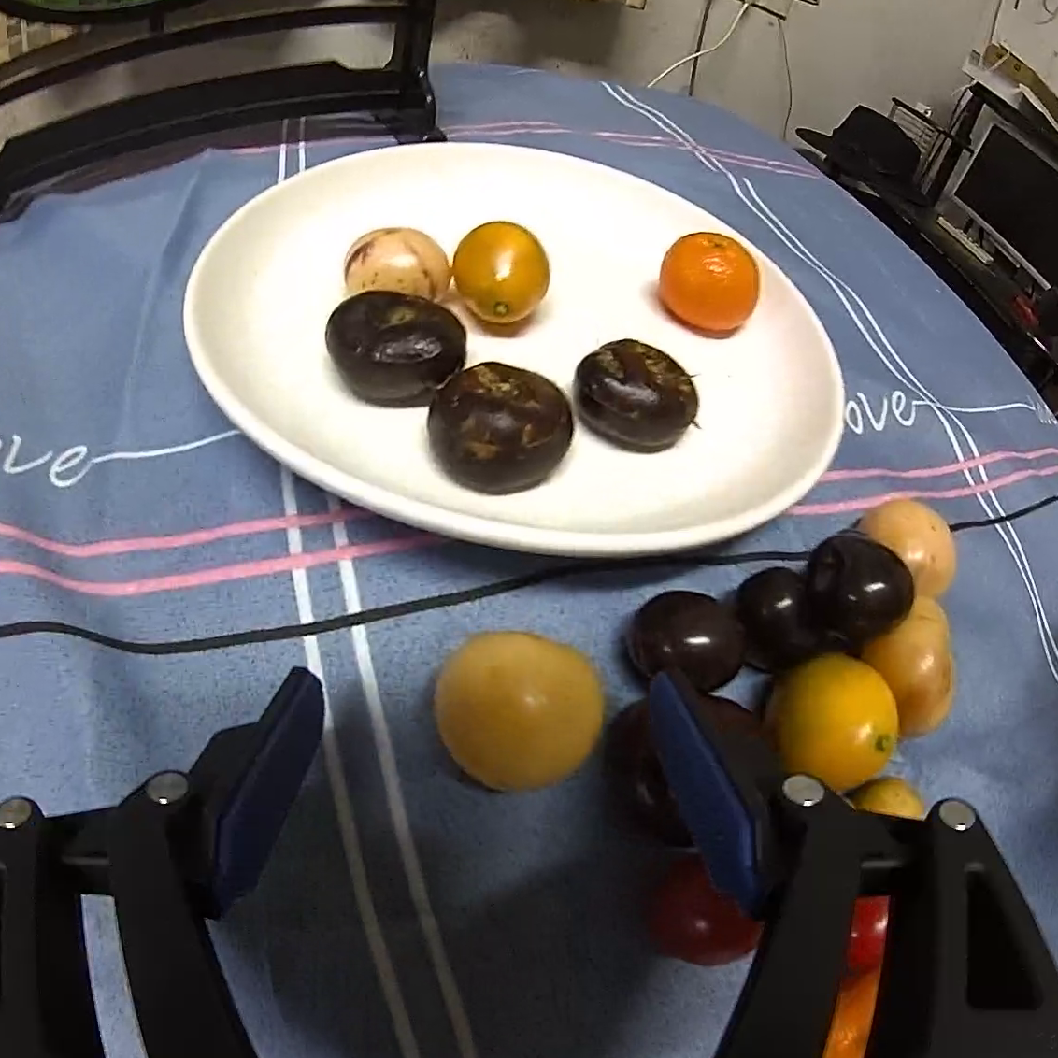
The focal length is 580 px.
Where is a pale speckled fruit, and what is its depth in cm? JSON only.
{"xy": [891, 794], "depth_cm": 11.8}
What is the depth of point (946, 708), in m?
0.127
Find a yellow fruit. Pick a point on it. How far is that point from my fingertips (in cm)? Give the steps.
Where the fingertips would meet: at (480, 674), depth ≈ 13.1 cm
Yellow fruit: at (517, 706), depth ≈ 11.6 cm
Forward = object depth − fingertip depth = 11.6 − 13.1 = -1.5 cm
Right of the fingertips ≈ 0.8 cm
Down from the fingertips ≈ 0.3 cm
Total distance = √(forward² + right² + down²) = √((-1.5)² + 0.8² + 0.3²) = 1.7 cm
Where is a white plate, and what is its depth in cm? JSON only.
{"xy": [267, 279], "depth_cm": 20.5}
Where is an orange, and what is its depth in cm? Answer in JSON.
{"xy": [708, 275], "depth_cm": 21.0}
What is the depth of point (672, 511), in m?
0.170
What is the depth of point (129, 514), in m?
0.158
